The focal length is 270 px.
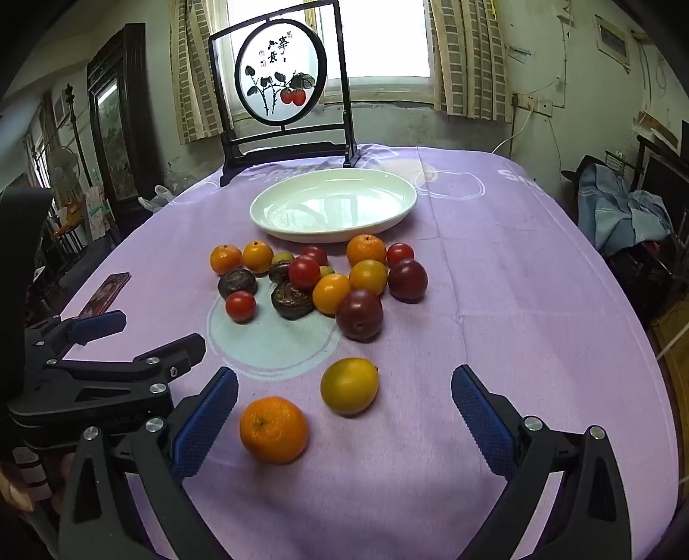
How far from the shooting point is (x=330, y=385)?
0.167m

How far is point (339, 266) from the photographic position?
0.306m

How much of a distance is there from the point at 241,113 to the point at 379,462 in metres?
1.488

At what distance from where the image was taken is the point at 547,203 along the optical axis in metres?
0.394

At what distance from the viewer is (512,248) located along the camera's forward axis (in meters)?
0.300

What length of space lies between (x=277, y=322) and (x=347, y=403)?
11.8 cm

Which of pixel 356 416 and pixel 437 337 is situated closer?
pixel 356 416

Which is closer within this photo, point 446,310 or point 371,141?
point 446,310

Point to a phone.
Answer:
(106, 293)

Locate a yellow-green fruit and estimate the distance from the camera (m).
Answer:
(350,386), 0.163 m

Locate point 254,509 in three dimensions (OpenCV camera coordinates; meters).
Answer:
(-0.060, 0.142, 0.124)

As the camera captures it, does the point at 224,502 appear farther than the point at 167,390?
Yes

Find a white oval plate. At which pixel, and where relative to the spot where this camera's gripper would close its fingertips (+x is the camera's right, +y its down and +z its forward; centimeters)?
(405, 211), offset (7.5, -14.1, 19.4)

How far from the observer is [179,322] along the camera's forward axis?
25.9cm

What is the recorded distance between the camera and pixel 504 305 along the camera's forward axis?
233 mm

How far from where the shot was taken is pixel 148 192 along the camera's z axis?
1242 mm

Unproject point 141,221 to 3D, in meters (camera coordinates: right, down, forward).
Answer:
(-1.376, -0.485, 1.348)

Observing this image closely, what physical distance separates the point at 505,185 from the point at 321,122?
97.4cm

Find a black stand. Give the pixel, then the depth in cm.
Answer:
(282, 86), 48.0 cm

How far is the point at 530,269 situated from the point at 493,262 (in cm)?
5.1

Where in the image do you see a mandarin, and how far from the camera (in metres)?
(274, 430), 0.139 metres

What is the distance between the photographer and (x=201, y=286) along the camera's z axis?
0.995ft
